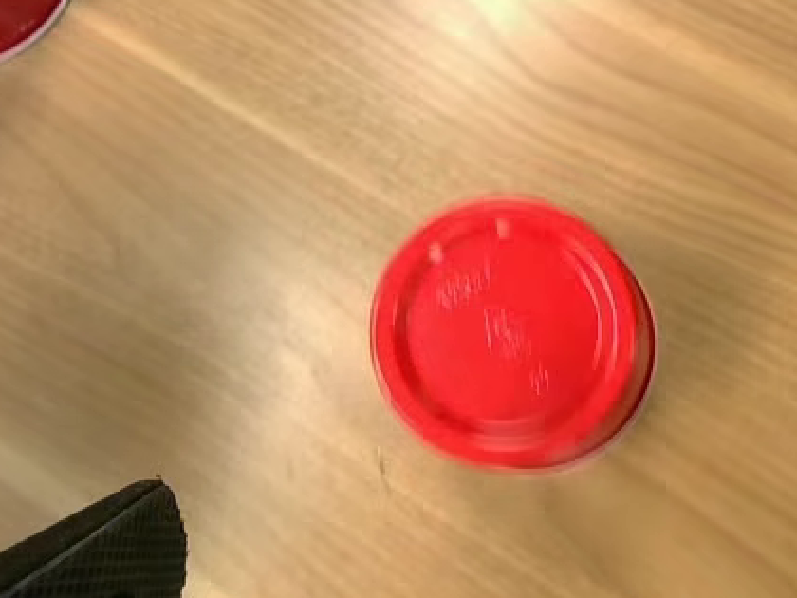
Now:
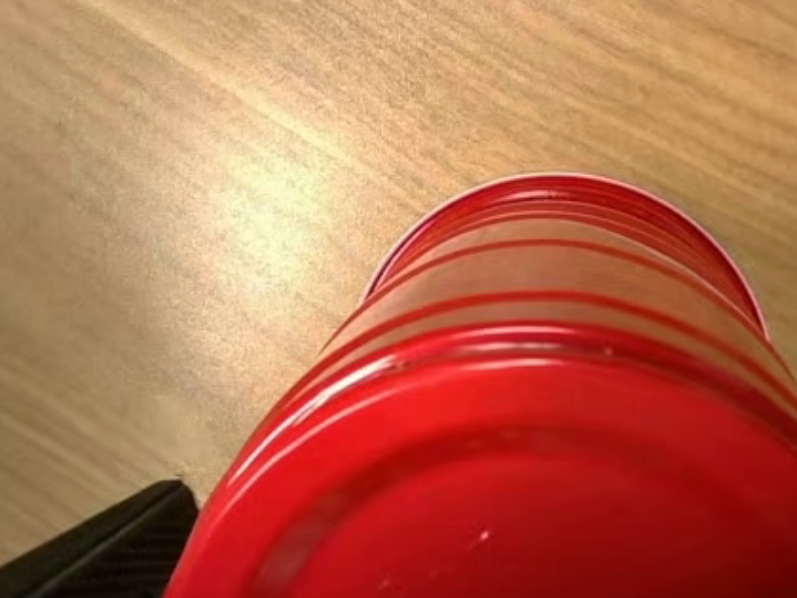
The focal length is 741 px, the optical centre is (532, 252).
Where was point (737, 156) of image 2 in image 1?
[628, 203]
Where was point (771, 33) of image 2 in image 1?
[644, 135]
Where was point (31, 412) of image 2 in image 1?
[199, 368]
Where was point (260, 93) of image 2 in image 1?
[353, 173]
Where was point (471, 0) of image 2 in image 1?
[475, 121]
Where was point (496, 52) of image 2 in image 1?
[489, 148]
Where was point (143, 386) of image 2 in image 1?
[272, 348]
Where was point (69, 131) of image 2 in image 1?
[238, 197]
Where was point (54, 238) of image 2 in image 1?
[224, 259]
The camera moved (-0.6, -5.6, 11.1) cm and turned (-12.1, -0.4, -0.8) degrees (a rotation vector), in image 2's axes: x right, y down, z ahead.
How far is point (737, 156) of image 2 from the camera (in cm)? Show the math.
Match in image 1: (628, 203)
Lens distortion: small
Without the rotation = (628, 203) rotated by (12.1, 0.4, 0.8) degrees = (639, 42)
Parallax in y = 42 - 156 = -114 px
Pixels from centre = 42 - 252 = -210 px
Depth = (focal length * move down - pixels from centre * move ahead) / parallax = (741 * (-5.6) - (-210) * 11.1) / (-114) = (-4149.6 - (-2331)) / (-114) = -1818.6 / (-114) = 16.0 cm
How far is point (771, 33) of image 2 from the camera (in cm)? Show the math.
Match in image 1: (644, 135)
Lens distortion: small
Without the rotation = (644, 135) rotated by (12.1, 0.4, 0.8) degrees = (659, -32)
Parallax in x = 659 - 771 = -112 px
Pixels from centre = 659 - 532 = 127 px
Depth = (focal length * move right - pixels from centre * move ahead) / parallax = (741 * (-0.6) - 127 * 11.1) / (-112) = (-444.6 - 1409.7) / (-112) = -1854.3 / (-112) = 16.6 cm
